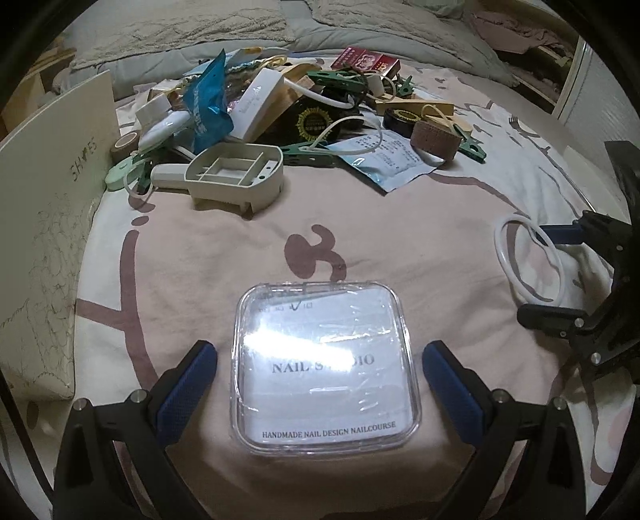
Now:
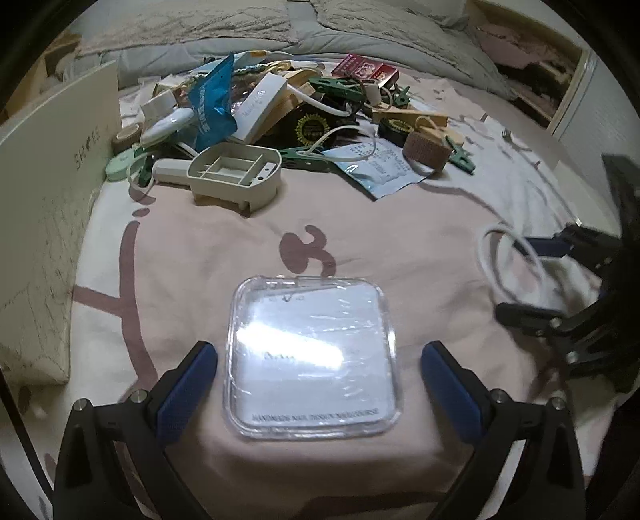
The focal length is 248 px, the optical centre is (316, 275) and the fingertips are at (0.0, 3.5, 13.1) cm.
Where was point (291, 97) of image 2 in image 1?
[289, 92]
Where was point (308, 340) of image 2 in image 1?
[319, 351]
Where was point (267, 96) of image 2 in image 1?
[263, 92]
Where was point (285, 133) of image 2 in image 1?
[286, 129]
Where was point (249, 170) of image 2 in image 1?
[249, 170]
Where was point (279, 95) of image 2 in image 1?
[276, 90]
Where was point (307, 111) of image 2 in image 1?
[307, 105]
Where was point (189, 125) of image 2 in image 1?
[185, 128]
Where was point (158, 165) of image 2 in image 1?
[156, 171]
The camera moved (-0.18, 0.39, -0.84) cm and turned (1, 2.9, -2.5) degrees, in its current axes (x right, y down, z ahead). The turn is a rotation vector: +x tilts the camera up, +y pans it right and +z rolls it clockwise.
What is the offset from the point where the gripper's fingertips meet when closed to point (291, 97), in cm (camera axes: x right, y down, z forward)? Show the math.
Same point in image 1: (289, 92)
Lens distortion: too large to triangulate
Estimated depth ≈ 15.5 cm
Right of the camera ≈ -2.0 cm
Down from the camera ≈ -13.7 cm
Offset = (right, down, depth) − fingertips = (-2.0, -13.7, 15.5) − (0.0, 3.5, 13.1) = (-2.0, -17.2, 2.4) cm
Between the fingers? no
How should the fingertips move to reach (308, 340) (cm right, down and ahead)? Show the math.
Same point in image 1: (319, 351)
Lens distortion: small
With the camera's turn undone = (319, 351) rotated by (-1, -2.9, 2.5) degrees = (303, 356)
Shift in y = 356 − 340 = 16 px
Pixels from centre = 356 − 275 = 81 px
Depth = (focal length × move down − pixels from centre × move ahead) / shift = (248 × 0.39 − 81 × (-0.84)) / 16 = (96.72 − (-68.04)) / 16 = 164.76 / 16 = 10.3 cm
Right of the camera = (x − centre x) × depth / focal length = (308 − 316) × 10.3 / 248 = -0.3 cm
Down from the camera = (y − centre y) × depth / focal length = (340 − 275) × 10.3 / 248 = 2.7 cm
Offset = (right, down, depth) − fingertips = (-0.3, 2.7, 10.3) − (0.0, 3.5, 13.1) = (-0.3, -0.8, -2.8) cm
Between the fingers? maybe
